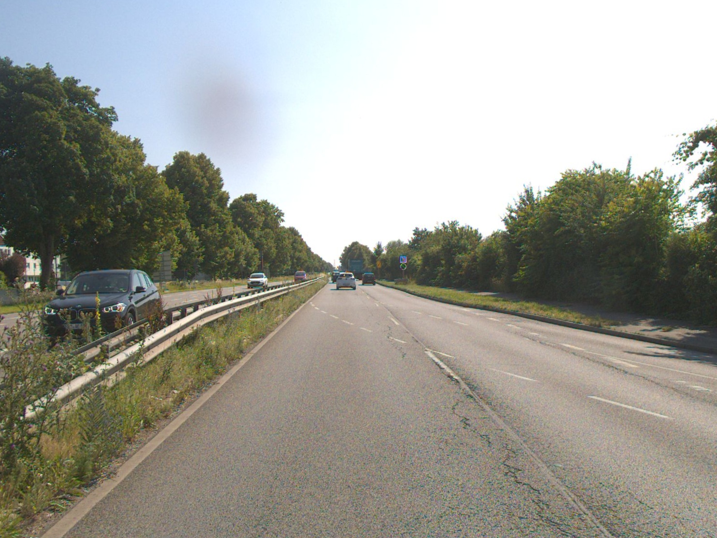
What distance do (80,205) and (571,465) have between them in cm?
5612

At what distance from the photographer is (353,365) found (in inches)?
507

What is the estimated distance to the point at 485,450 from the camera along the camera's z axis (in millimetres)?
6812

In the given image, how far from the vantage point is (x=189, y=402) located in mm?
9021

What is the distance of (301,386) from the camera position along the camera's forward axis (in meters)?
10.5

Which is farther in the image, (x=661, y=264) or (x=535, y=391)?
(x=661, y=264)

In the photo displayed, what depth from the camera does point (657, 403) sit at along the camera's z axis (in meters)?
9.78

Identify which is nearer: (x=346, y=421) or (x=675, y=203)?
(x=346, y=421)

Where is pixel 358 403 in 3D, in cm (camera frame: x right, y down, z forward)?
(0, 151, 914)

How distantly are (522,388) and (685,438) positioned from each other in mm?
3197

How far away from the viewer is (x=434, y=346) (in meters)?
16.4

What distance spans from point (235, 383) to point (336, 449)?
411 centimetres

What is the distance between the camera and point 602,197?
33478 millimetres

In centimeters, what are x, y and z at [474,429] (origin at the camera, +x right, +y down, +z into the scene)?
(116, 152, 775)

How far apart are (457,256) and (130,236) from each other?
30.0 m

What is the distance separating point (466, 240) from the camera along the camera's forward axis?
73.6 metres

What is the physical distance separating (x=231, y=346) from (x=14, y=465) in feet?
28.2

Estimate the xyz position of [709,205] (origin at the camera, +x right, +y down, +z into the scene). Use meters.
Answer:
(10.32, -1.77, 22.88)

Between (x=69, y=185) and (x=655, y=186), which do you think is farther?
(x=69, y=185)

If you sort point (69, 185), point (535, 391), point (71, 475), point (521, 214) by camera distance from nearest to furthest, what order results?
point (71, 475) < point (535, 391) < point (521, 214) < point (69, 185)

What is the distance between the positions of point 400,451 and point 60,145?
52.3m

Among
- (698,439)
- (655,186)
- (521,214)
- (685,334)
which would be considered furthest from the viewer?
(521,214)

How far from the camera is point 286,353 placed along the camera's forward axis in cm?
1449
